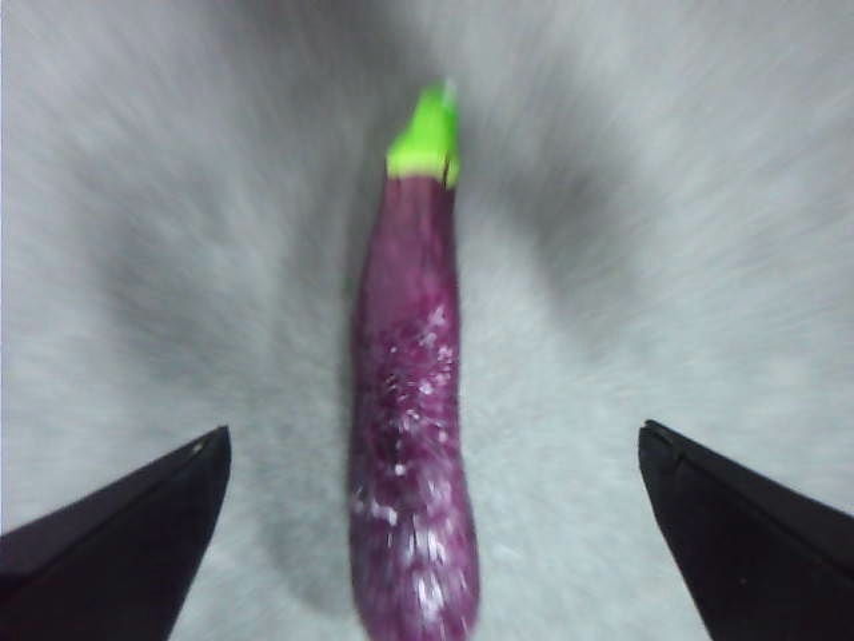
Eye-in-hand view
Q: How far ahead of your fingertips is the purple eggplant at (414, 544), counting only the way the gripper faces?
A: About 1.3 centimeters
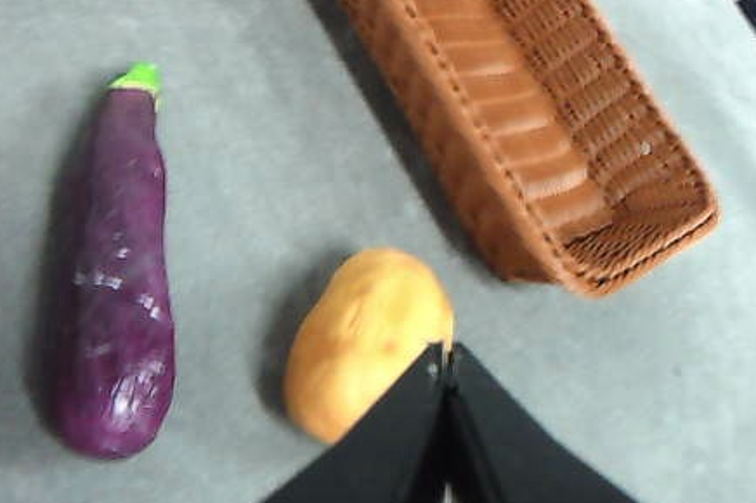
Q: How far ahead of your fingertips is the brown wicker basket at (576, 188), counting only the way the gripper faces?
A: About 37.0 centimeters
